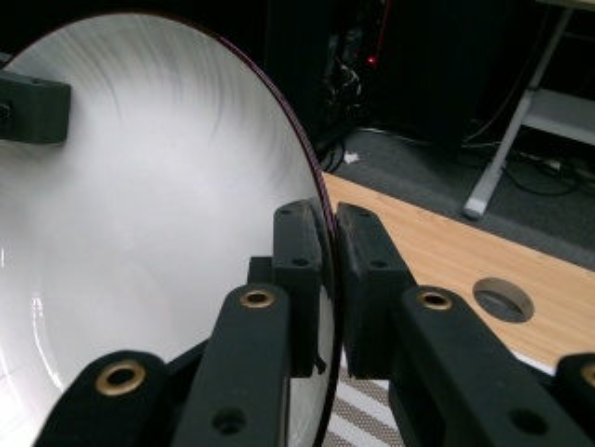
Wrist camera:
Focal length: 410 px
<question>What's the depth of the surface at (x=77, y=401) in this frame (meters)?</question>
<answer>0.050 meters</answer>
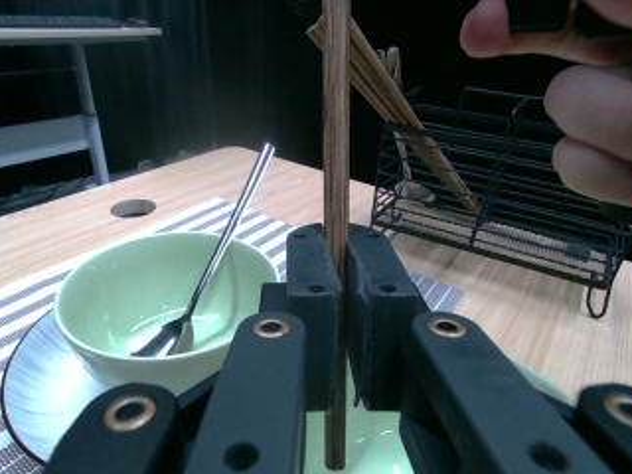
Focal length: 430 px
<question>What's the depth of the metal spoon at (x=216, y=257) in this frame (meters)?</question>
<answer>0.281 meters</answer>
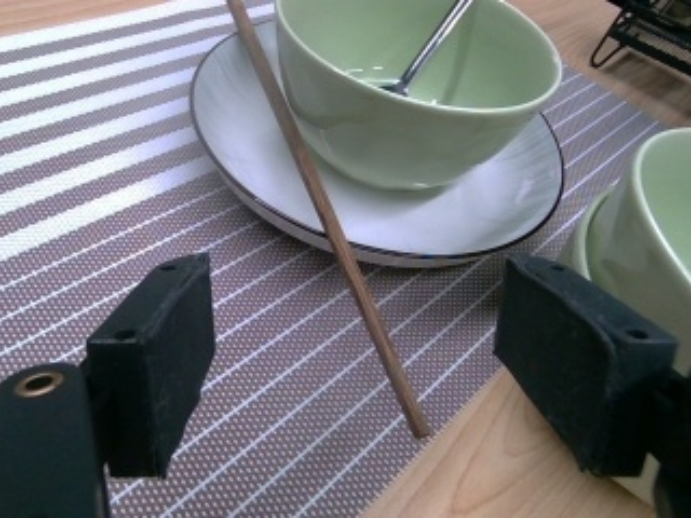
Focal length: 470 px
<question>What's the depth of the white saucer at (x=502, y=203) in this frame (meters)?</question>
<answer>0.234 meters</answer>
